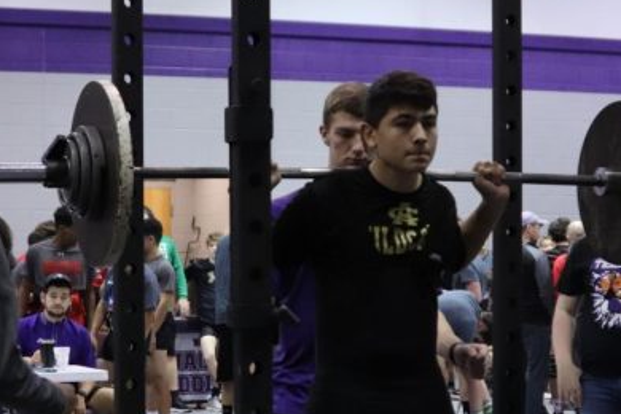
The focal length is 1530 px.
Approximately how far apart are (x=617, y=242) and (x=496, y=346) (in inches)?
18.5

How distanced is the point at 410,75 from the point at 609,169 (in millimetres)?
688

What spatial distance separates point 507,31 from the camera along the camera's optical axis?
13.3ft

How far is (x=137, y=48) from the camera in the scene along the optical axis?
3.74 meters

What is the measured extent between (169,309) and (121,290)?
5.65 meters

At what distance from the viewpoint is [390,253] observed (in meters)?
3.35

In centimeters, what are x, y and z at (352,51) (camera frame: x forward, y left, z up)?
(1396, -38, 140)

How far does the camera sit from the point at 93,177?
10.7 ft

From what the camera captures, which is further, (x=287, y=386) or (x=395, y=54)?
(x=395, y=54)

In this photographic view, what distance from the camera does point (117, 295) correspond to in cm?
368

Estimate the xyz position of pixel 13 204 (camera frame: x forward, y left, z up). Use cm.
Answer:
(1262, 244, 2)

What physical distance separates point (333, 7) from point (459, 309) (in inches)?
233

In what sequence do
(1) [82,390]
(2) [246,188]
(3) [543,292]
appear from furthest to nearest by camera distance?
(3) [543,292] → (1) [82,390] → (2) [246,188]

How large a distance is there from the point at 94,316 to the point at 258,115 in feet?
21.8

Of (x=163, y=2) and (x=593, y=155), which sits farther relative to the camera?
(x=163, y=2)

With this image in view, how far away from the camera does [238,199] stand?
2.93m

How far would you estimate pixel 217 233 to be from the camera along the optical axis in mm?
13001

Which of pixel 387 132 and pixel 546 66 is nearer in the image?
pixel 387 132

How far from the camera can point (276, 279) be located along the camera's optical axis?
3.88 meters

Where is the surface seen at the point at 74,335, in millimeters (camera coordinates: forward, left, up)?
(7797, 1206, -654)

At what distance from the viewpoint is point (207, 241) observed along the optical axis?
13.0 m

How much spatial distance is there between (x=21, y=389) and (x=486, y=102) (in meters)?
12.0

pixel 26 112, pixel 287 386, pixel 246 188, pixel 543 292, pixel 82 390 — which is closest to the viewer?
pixel 246 188
